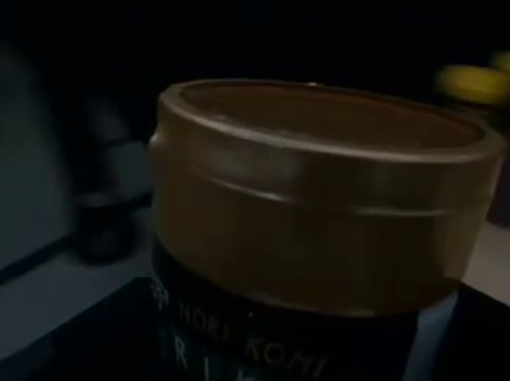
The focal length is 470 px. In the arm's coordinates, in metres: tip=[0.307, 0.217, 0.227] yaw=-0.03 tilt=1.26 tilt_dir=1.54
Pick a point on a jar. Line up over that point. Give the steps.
Jar: at (311, 243)
Going straight down, the gripper lands: below the picture
Gap right in the picture ≈ 0.000 m
Gap up in the picture ≈ -0.026 m (measured in the arm's xy plane; from this camera angle, the point appears above the landing spot)
Picture right, in the arm's axes = (cos(yaw), sin(yaw)) = (cos(-0.03), sin(-0.03)) = (1.000, -0.030)
Picture up, in the arm's axes = (-sin(yaw), cos(yaw)) = (0.030, 1.000)
Move = gap right * picture right + gap up * picture up = 0.000 * (1.000, -0.030) + (-0.026) * (0.030, 1.000) = (-0.001, -0.026) m
New position = tip + move = (0.307, 0.217) + (-0.001, -0.026) = (0.306, 0.191) m
Length of the move = sqrt((-0.001)^2 + (-0.026)^2) = 0.026 m
Lined up before moving (within 0.02 m)? 0.026 >= 0.02, so no
